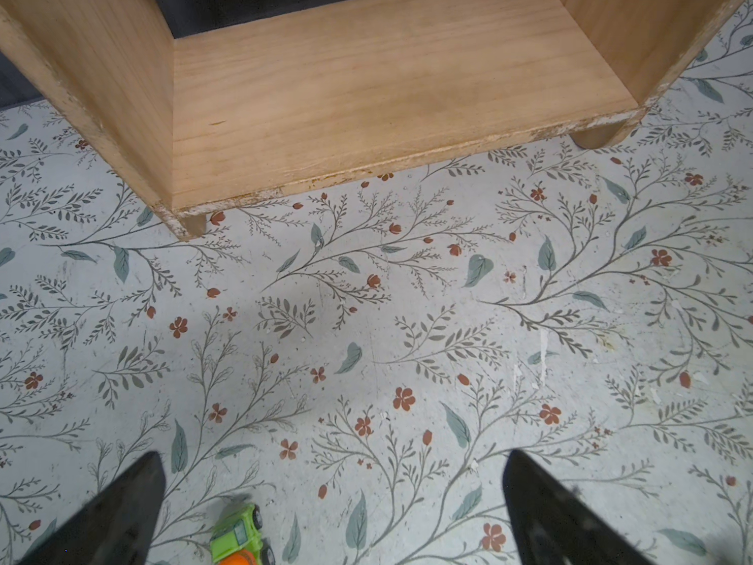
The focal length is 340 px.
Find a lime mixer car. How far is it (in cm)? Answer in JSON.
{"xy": [242, 553], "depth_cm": 20.9}
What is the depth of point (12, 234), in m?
0.353
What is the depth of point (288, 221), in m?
0.331
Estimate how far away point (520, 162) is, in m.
0.335
